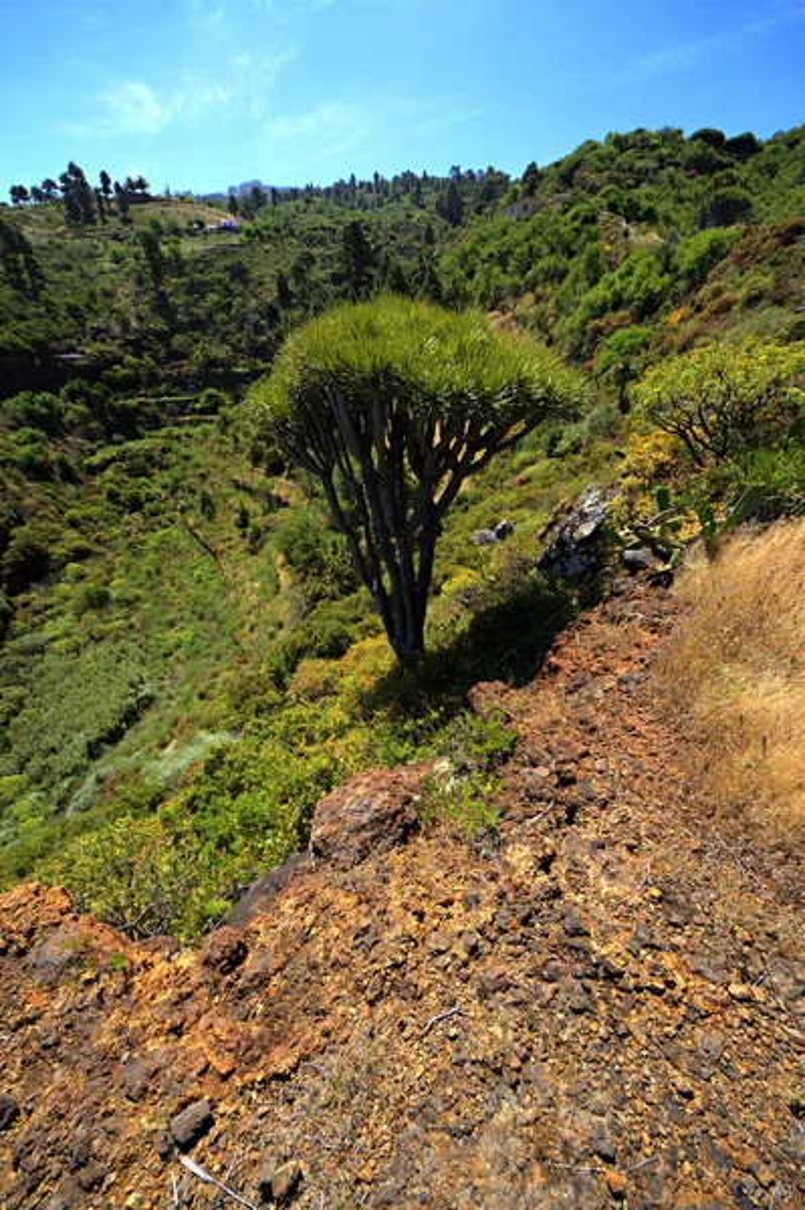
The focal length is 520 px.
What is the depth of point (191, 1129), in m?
2.350
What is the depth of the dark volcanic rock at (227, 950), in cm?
324.6
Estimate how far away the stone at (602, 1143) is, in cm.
200.6
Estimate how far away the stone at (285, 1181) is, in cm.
212.9
